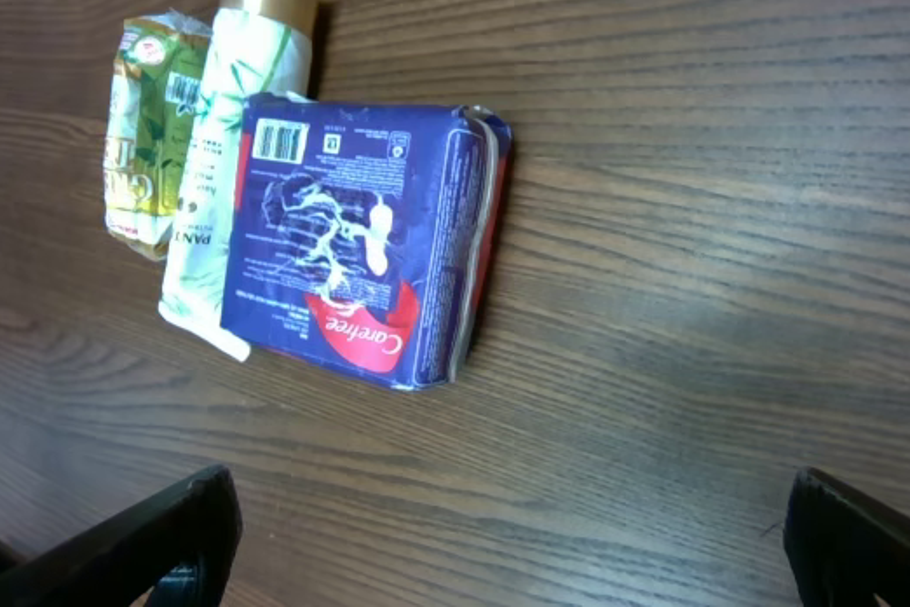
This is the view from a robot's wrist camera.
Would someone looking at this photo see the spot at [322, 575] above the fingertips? No.
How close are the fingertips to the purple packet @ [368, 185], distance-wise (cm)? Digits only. 17.7
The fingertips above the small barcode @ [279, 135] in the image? No.
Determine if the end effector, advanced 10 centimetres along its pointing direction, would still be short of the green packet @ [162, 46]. Yes.
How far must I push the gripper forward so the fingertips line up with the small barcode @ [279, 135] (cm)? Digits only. 19.3
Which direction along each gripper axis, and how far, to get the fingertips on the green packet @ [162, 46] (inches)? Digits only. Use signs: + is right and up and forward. (-7.5, 2.6, 10.2)
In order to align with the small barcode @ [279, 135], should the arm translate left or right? left
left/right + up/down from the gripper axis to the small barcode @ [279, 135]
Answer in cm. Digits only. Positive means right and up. (-10.7, 2.8)
